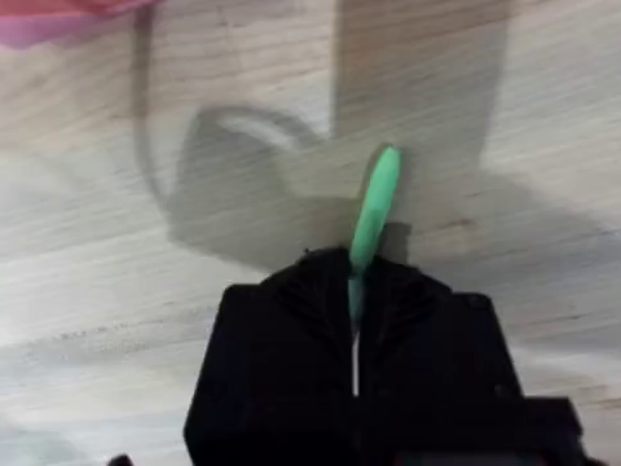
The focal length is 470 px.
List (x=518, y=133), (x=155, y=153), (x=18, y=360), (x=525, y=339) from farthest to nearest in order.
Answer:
(x=18, y=360)
(x=525, y=339)
(x=155, y=153)
(x=518, y=133)

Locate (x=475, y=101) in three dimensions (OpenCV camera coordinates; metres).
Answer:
(0.059, -0.047, 0.164)

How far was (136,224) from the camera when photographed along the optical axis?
0.209 metres

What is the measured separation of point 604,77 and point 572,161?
0.032 meters

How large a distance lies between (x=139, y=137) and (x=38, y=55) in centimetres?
4.2

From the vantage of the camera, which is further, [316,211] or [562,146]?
[316,211]

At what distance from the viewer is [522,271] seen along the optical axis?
0.655 feet

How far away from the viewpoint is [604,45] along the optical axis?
0.149 m

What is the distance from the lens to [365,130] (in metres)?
0.175

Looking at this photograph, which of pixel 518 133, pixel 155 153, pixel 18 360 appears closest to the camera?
pixel 518 133

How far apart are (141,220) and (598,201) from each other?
7.40 inches

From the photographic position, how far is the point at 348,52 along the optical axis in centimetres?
16.1

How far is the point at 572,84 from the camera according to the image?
157mm

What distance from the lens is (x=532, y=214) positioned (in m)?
0.185

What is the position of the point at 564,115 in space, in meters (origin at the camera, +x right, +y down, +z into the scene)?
(0.092, -0.042, 0.163)

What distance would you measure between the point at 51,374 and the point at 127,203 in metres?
0.125

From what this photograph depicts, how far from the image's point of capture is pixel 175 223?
0.206m

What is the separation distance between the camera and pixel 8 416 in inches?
11.43

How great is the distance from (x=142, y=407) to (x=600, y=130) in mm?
264

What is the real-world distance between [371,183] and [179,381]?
0.517ft

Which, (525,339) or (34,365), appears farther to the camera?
(34,365)

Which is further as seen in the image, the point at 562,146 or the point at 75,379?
the point at 75,379

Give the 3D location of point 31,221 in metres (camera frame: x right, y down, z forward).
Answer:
(-0.119, -0.005, 0.215)
